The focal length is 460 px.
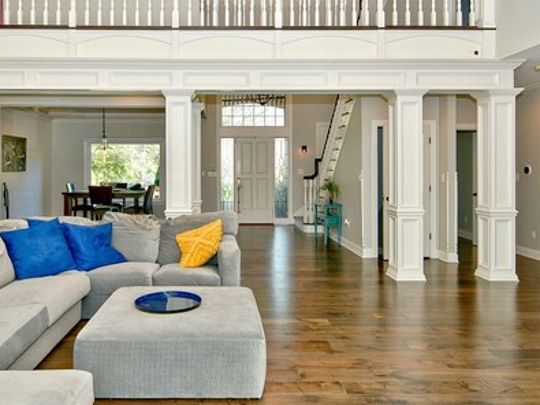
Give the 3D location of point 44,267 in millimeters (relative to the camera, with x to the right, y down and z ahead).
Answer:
(-1820, 524, 3576)

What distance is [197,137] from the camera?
6855 millimetres

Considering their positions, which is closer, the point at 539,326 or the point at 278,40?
the point at 539,326

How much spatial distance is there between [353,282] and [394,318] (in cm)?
123

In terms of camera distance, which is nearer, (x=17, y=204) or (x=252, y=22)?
(x=252, y=22)

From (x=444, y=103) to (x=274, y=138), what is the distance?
189 inches

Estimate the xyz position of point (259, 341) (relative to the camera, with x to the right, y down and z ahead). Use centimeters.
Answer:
(-7, 76, 260)

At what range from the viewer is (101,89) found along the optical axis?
493cm

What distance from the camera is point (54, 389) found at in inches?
69.8

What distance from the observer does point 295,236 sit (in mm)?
9056

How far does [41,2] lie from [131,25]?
1.45 m

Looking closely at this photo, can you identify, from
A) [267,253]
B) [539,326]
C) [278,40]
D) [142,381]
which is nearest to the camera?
[142,381]

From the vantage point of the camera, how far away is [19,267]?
348 centimetres

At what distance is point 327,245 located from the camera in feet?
25.9

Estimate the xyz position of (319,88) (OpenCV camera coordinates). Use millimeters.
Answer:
(542, -1299, 5268)

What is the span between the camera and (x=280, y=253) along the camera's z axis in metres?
7.19

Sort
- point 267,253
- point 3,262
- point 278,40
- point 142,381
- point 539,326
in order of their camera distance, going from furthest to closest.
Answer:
point 267,253 → point 278,40 → point 539,326 → point 3,262 → point 142,381

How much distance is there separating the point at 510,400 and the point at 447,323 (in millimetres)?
1308

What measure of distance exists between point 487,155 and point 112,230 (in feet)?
14.3

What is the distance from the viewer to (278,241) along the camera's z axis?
8395mm

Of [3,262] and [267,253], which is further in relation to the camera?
[267,253]

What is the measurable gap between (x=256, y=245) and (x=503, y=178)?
12.5ft

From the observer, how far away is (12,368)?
7.98 ft
